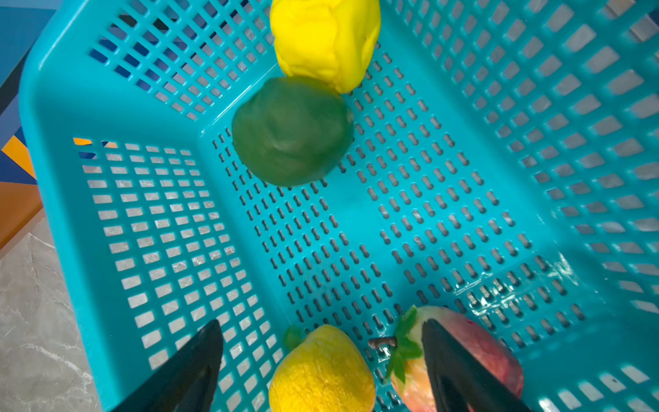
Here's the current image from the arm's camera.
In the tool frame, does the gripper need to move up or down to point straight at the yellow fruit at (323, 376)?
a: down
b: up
a
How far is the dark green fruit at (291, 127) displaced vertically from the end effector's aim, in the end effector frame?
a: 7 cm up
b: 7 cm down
a
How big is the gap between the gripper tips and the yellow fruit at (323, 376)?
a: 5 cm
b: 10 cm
a
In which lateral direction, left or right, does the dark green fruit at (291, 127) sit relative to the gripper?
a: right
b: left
b
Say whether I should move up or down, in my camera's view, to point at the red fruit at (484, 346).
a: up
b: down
b
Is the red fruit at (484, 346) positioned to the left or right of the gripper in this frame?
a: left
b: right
b
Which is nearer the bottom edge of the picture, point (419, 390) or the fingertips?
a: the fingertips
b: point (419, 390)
b
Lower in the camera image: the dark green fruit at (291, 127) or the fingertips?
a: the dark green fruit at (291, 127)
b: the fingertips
b
